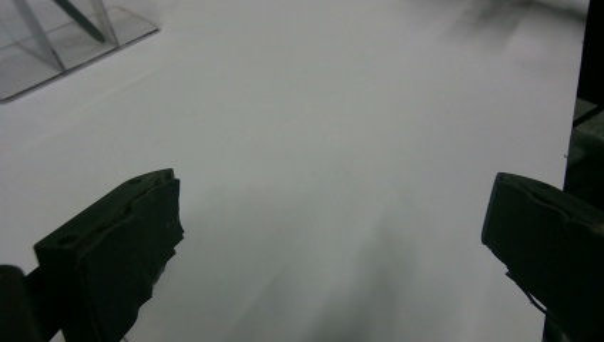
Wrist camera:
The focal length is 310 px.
the box at pixel [64, 43] distance from viewpoint: 199 mm
camera range to the spot at [577, 270]: 62 mm
sensor-to-spot at [392, 203] distance: 170 mm
the spot at [170, 304] or the spot at [309, 116] farther away: The spot at [309, 116]
